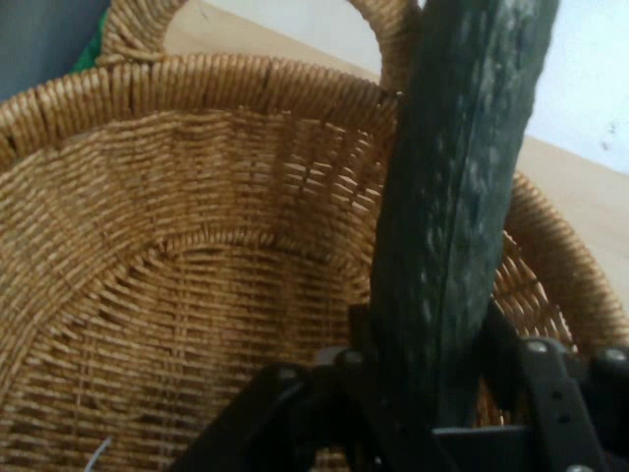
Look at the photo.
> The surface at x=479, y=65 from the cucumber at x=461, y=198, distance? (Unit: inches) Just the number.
1.2
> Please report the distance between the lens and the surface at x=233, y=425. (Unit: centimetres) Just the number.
11.3
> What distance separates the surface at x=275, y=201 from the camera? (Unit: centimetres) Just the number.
25.9
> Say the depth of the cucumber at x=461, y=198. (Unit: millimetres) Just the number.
145
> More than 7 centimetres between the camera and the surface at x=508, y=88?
Yep.
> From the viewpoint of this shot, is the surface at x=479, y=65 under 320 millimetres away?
Yep.
